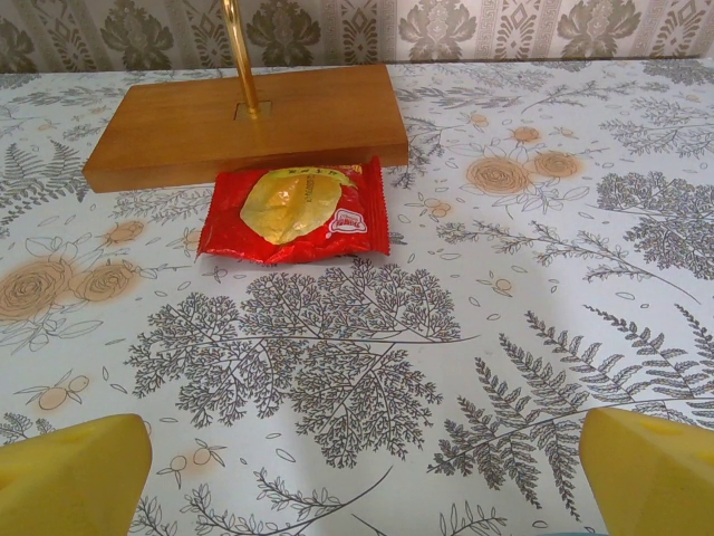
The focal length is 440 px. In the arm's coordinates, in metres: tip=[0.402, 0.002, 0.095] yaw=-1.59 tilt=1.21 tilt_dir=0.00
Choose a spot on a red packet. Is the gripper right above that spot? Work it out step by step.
Red packet: at (310, 212)
Spot straight below the gripper: (375, 530)
Offset right in the image ≈ -0.030 m
Offset up in the image ≈ 0.146 m
Image right, in the arm's axes = (cos(yaw), sin(yaw)) = (cos(-1.59), sin(-1.59)) = (-0.019, -1.000)
Image up, in the arm's axes = (-sin(yaw), cos(yaw)) = (1.000, -0.019)
Move = offset right × image right + offset up × image up = -0.030 × (-0.019, -1.000) + 0.146 × (1.000, -0.019) = (0.147, 0.027) m
New position = tip + move = (0.402, 0.002) + (0.147, 0.027) = (0.549, 0.029) m
Distance to move = √(0.147² + 0.027²) = 0.149 m
Lined up (within 0.02 m)? 0.149 ≥ 0.02, so no
